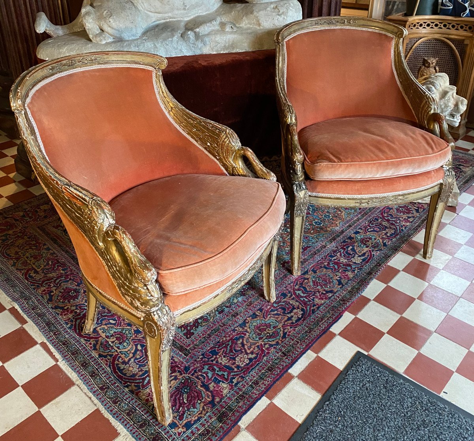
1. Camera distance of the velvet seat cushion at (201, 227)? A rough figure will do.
71 in
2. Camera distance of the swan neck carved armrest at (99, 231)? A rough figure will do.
66 in
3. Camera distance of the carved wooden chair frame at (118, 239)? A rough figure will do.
65 in
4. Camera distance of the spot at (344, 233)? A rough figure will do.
105 in
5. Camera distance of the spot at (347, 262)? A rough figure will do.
97 in
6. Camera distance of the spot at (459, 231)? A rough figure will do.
105 in
